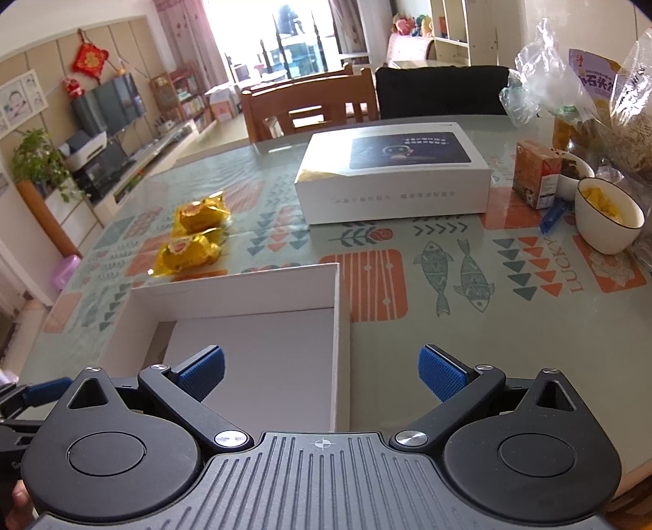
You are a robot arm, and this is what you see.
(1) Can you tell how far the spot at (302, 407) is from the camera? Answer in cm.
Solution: about 24.3 cm
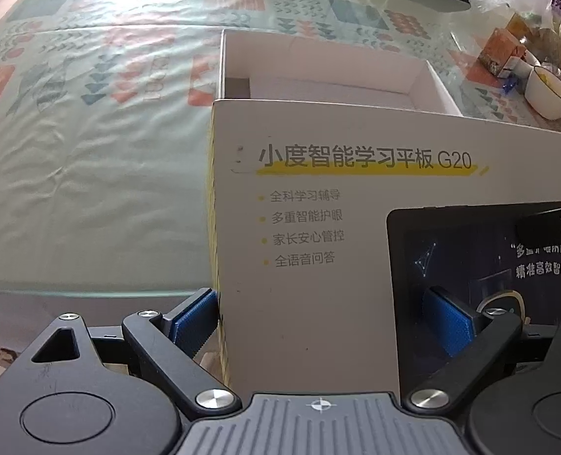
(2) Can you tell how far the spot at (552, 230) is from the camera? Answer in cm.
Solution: about 14.9 cm
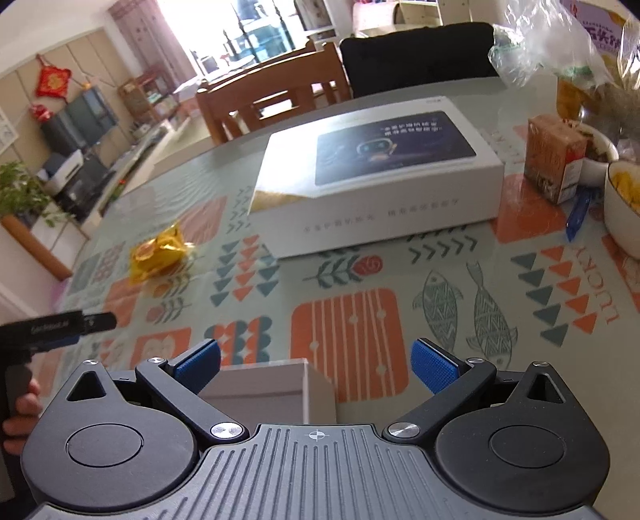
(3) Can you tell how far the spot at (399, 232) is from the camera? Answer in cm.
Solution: about 29.0 cm
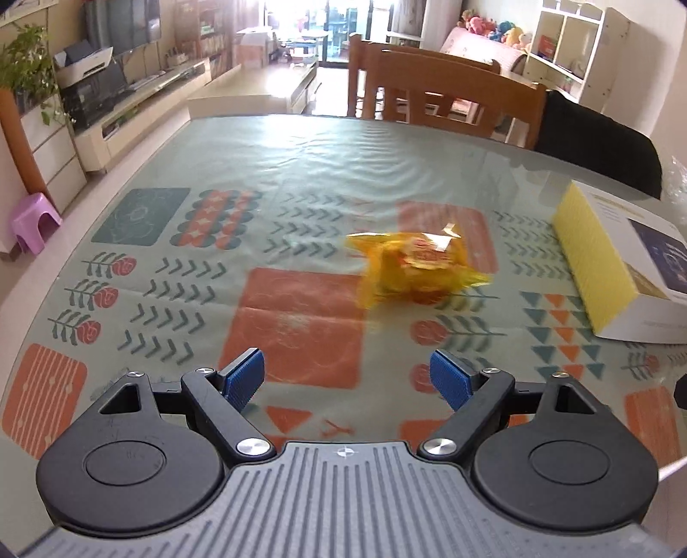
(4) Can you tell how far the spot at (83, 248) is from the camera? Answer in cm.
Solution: about 26.8 cm
